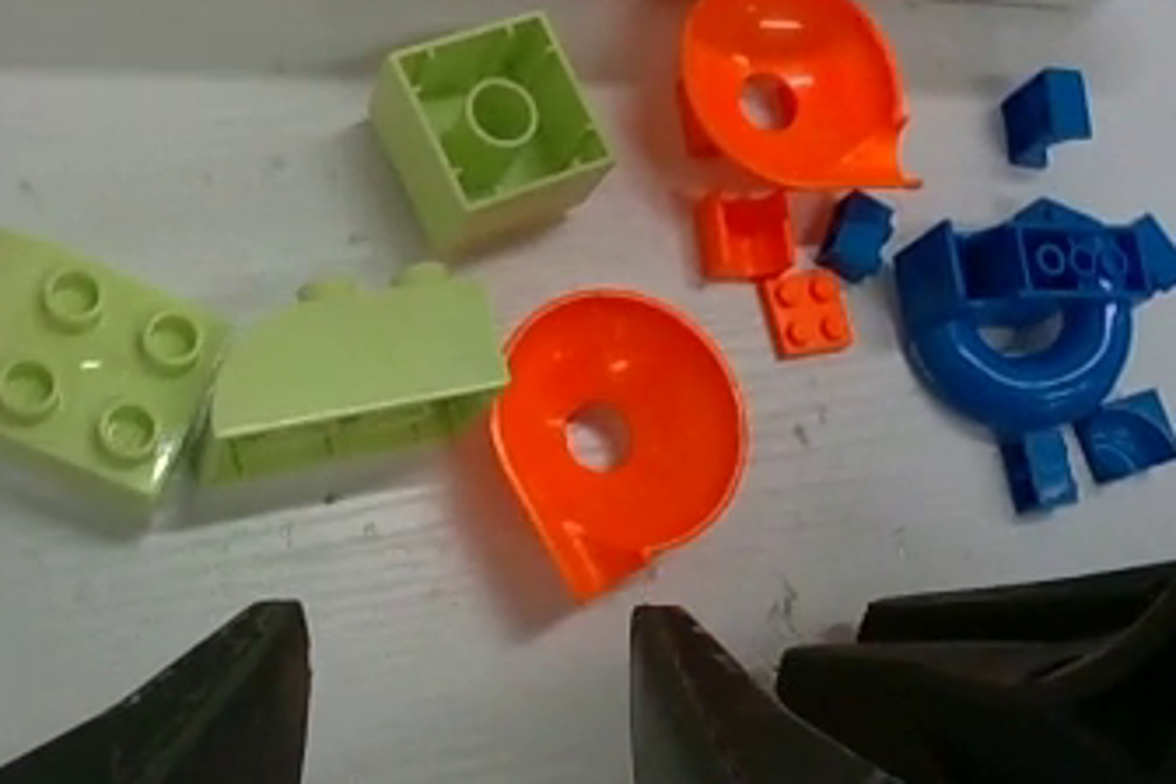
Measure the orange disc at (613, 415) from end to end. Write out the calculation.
Real size ≈ 4.7 cm
Edge pixels: (551, 307), (685, 541)
Apparent size = √((685 − 551)² + (541 − 307)²) = 270 px
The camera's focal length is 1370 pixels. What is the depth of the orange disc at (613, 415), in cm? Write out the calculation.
Depth = focal length × real size / apparent size = 1370 × 4.7 / 270 = 23.8 cm
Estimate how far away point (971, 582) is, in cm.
27.1
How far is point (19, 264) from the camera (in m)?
0.21
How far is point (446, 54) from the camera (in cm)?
23.9
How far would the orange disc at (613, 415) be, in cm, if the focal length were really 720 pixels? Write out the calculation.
Depth = focal length × real size / apparent size = 720 × 4.7 / 270 = 12.5 cm
